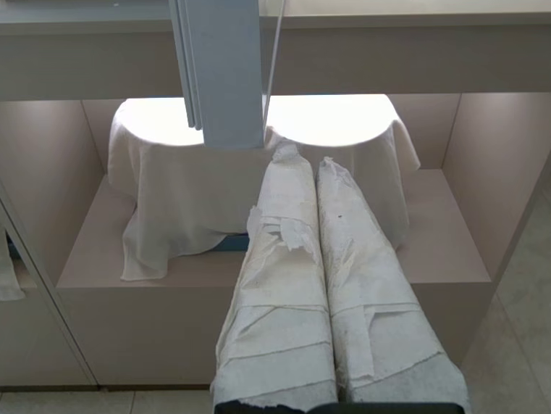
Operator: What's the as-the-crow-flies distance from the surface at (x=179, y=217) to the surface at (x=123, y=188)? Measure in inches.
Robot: Somewhere around 6.0 inches.
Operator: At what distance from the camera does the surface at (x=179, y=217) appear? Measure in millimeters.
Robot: Depth: 862 millimeters.
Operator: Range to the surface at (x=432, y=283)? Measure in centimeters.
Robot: Its depth is about 88.5 centimeters.
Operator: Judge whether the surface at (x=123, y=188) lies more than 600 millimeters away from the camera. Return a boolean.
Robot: true
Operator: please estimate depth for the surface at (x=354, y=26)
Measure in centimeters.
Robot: Looks like 54.3 centimeters.
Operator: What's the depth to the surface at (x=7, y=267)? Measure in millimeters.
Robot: Roughly 880 millimeters from the viewpoint.
